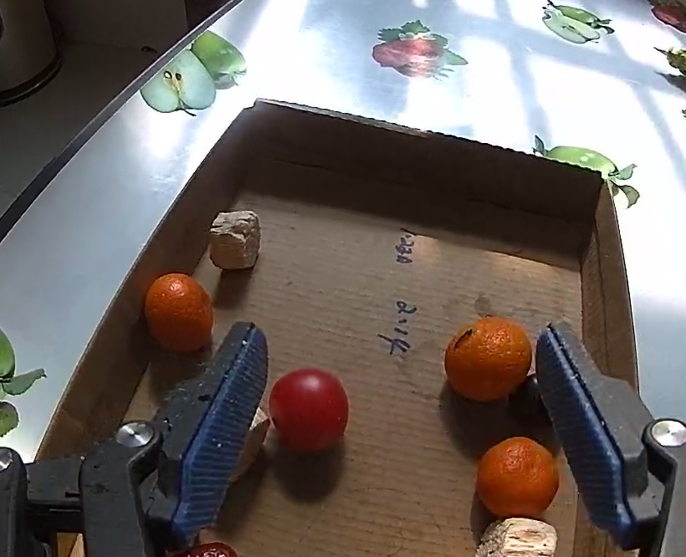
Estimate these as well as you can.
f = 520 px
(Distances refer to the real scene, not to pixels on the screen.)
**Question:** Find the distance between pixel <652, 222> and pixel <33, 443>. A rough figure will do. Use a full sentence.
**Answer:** Pixel <33, 443> lies at a distance from pixel <652, 222> of about 35 cm.

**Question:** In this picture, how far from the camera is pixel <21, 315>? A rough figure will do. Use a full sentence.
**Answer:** Along the camera's viewing axis, pixel <21, 315> is 22 cm out.

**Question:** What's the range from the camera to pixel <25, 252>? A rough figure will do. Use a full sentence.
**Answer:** The distance from the camera to pixel <25, 252> is 23 cm.

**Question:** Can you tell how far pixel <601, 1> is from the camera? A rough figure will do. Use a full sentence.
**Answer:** Along the camera's viewing axis, pixel <601, 1> is 46 cm out.

